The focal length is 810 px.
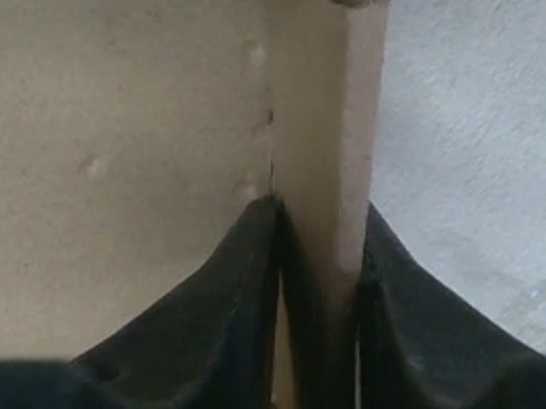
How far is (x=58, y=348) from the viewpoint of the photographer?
156mm

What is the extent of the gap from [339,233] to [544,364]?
0.072 m

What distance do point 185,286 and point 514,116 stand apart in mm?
85

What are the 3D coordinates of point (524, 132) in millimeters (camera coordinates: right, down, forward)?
(51, -15, 160)

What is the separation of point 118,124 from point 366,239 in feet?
0.160

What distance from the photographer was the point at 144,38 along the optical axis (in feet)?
0.434

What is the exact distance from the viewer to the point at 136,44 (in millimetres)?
133

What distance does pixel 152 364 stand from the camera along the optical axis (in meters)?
0.078

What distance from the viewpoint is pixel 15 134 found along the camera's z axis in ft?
0.444

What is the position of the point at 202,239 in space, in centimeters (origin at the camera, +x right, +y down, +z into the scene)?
(-1.3, 0.6, 15.1)

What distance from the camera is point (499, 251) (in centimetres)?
17.1

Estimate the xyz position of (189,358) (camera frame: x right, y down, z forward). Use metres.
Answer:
(-0.008, 0.015, 0.080)

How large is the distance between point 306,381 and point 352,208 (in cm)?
3.4

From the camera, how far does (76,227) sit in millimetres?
145

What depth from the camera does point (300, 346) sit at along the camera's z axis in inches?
5.09

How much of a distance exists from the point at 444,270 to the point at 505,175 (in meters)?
0.024

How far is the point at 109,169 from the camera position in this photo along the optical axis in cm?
14.2

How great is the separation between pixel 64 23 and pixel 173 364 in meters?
0.071
